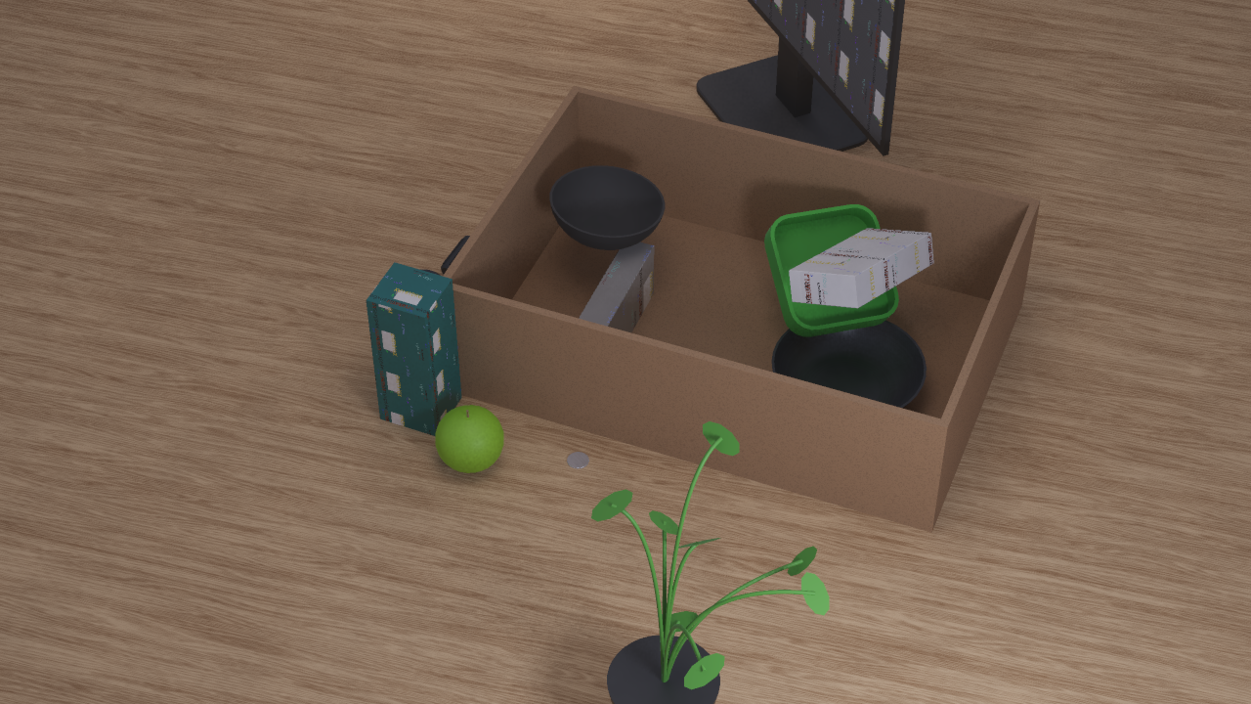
straight-line distance the surface at (608, 117) to the box seen at (414, 347) (meters): 0.47
depth reading for the bowl seen at (856, 362) (meters): 2.57
spatial distance the bowl seen at (856, 362) to the surface at (385, 207) (meters): 0.66
